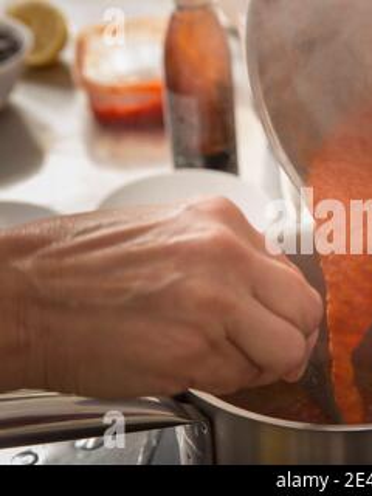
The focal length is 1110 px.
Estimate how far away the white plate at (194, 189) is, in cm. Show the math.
Endpoints: (103, 199), (266, 220)
True size ≈ 18.8 cm
Size in the image = √((266 − 103)² + (220 − 199)²) = 164 px
Distance from the camera = focal length × true size / size in the image = 1110 × 18.8 / 164 = 127.2 cm
